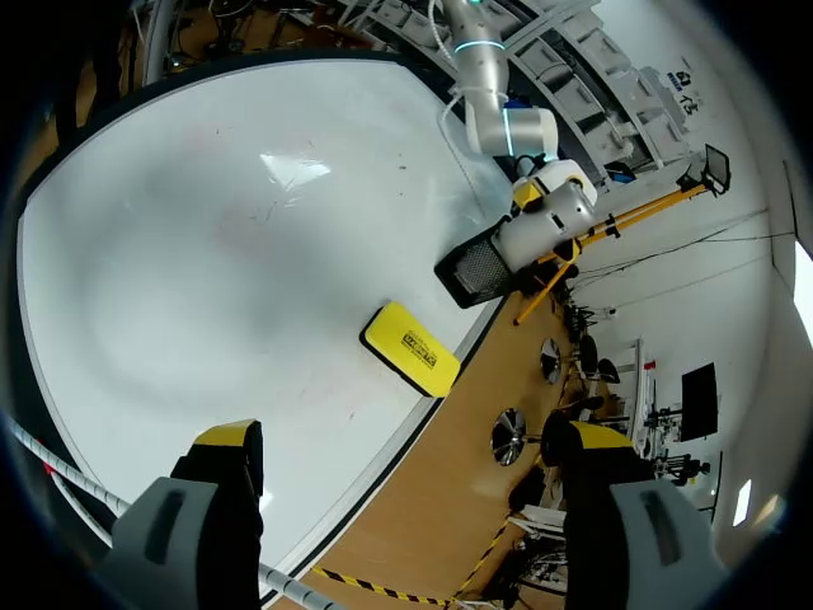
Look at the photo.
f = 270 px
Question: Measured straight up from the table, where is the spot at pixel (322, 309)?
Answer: ~0.0 cm

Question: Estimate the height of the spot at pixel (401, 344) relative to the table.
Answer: ~2.5 cm

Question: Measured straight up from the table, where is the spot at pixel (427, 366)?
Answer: ~2.6 cm

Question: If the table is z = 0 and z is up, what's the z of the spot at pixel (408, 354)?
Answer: ~2.6 cm

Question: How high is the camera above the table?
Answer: ~24.8 cm

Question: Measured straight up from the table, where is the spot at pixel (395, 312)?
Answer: ~2.6 cm

